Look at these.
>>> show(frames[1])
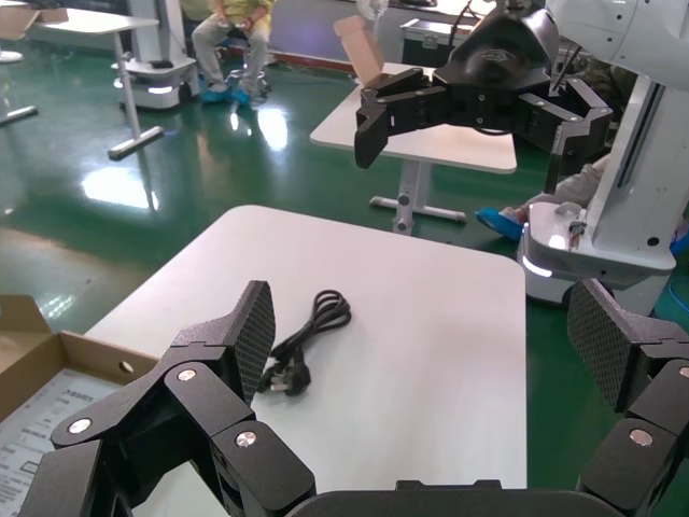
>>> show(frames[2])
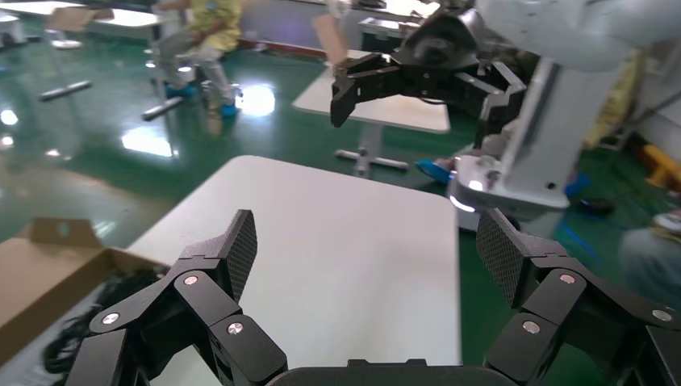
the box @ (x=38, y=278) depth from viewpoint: 19 inches.
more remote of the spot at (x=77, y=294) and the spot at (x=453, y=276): The spot at (x=453, y=276).
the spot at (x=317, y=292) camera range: 23 inches.
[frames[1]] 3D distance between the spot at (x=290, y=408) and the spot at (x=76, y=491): 20 inches.
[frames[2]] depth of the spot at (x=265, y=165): 36 inches.
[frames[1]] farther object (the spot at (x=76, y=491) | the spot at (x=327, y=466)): The spot at (x=327, y=466).
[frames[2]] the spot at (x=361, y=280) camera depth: 24 inches.
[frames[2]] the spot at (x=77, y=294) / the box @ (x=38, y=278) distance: 2 inches.
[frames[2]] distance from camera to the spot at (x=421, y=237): 29 inches.
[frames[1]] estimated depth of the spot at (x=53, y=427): 21 inches.
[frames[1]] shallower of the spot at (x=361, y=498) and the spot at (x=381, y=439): The spot at (x=361, y=498).
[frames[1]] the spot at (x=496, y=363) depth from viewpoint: 25 inches.
